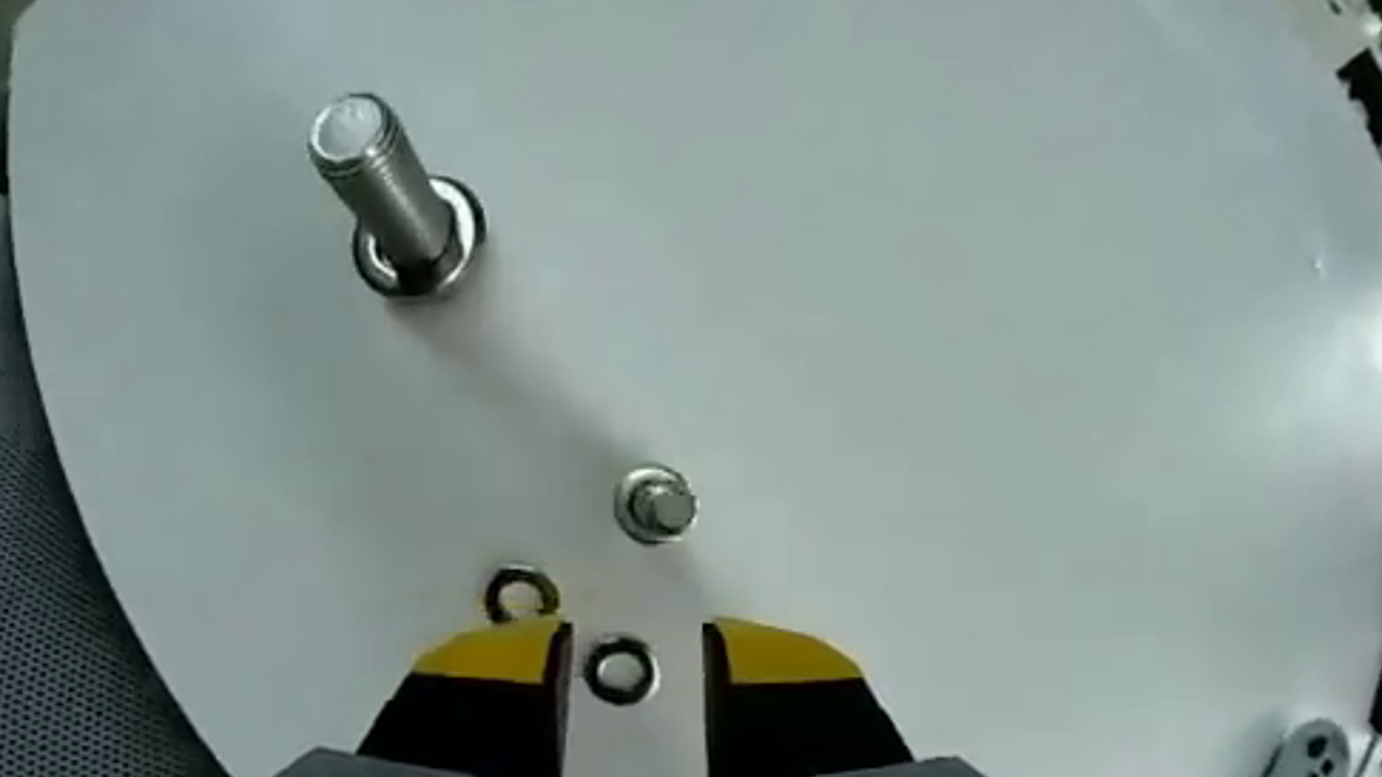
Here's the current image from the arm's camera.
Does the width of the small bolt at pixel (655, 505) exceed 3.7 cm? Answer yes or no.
No
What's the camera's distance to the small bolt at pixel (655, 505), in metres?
The small bolt at pixel (655, 505) has a depth from the camera of 0.153 m.
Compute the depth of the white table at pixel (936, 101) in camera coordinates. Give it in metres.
The range from the camera to the white table at pixel (936, 101) is 0.184 m.
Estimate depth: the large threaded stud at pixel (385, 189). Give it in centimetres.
The estimated depth of the large threaded stud at pixel (385, 189) from the camera is 11.5 cm.
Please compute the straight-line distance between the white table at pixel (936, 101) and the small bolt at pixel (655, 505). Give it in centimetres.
The estimated distance from the small bolt at pixel (655, 505) to the white table at pixel (936, 101) is 17.5 cm.
